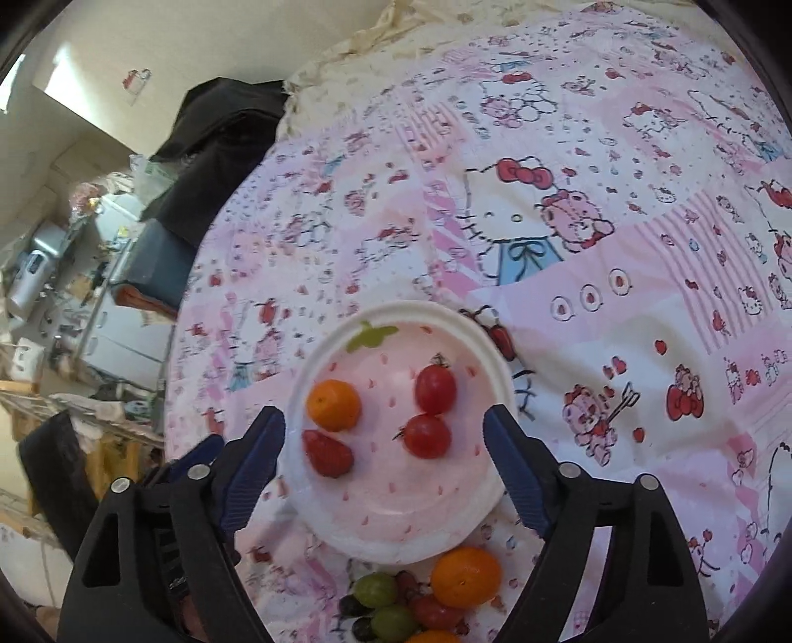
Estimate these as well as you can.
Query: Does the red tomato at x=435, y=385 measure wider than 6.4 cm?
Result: No
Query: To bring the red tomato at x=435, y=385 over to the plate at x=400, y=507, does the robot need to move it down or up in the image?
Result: down
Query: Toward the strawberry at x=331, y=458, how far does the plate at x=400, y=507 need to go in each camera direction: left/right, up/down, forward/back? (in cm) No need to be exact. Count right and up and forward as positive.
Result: -5, 3, 2
